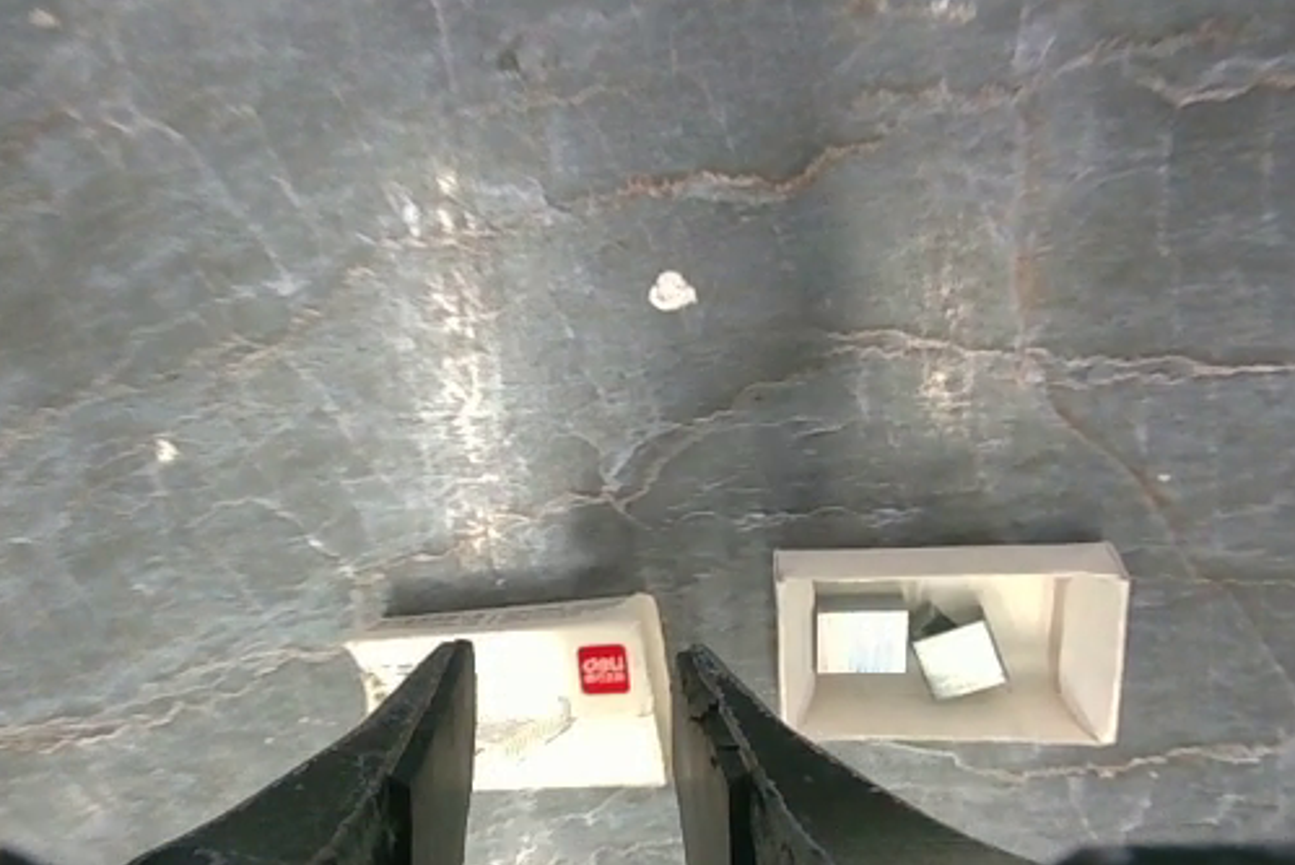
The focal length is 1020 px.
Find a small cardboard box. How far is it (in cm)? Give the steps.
Location: (1052, 601)
Opposite edges: (779, 644), (1125, 644)
Span in pixels = 1125 - 779 = 346 px
True span ≈ 5.2 cm
Distance from the camera = focal length * true span / span in pixels = 1020 * 5.2 / 346 = 15.3 cm
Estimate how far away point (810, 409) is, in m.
0.166
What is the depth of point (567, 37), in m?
0.153
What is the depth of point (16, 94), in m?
0.171
